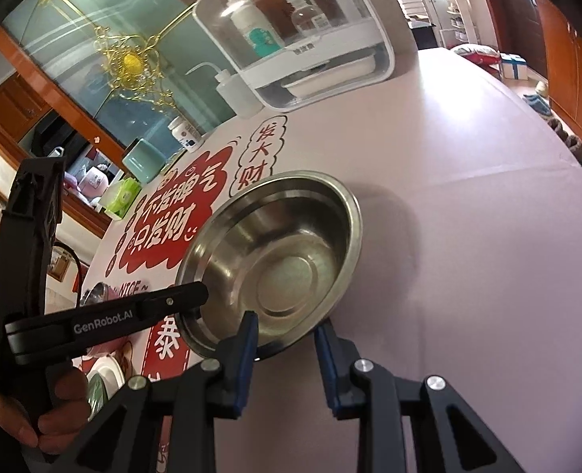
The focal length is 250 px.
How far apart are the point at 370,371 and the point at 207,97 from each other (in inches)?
28.12

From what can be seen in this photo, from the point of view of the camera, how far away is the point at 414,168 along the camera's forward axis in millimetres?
204

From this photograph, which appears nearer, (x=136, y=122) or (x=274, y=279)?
(x=274, y=279)

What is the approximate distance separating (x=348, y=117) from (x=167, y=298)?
30.9 cm

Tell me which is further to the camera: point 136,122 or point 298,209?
point 136,122

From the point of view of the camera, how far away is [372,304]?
6.25 inches

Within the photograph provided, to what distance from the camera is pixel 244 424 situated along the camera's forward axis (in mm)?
146

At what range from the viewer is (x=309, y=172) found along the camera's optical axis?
0.587 ft

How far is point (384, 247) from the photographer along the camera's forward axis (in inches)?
7.01

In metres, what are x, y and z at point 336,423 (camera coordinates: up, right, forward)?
(-0.119, 0.030, 0.121)

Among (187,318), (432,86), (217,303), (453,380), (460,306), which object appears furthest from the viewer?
(432,86)

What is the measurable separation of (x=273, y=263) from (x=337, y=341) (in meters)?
0.116

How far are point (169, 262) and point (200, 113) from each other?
1.635 ft

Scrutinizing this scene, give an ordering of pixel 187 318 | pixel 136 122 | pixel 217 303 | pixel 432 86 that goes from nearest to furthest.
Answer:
pixel 187 318, pixel 217 303, pixel 432 86, pixel 136 122

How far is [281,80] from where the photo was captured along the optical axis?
0.355m

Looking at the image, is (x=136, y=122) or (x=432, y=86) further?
(x=136, y=122)

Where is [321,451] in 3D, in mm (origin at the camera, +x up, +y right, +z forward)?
(-139, 21, 112)

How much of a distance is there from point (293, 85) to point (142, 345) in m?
0.456

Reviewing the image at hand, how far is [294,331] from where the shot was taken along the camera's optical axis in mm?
108

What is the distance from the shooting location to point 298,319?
0.160 m

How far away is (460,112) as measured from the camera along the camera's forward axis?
21.2 centimetres

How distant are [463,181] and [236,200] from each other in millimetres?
200

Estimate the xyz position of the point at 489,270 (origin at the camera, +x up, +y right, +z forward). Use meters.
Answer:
(-0.020, 0.136, 0.125)
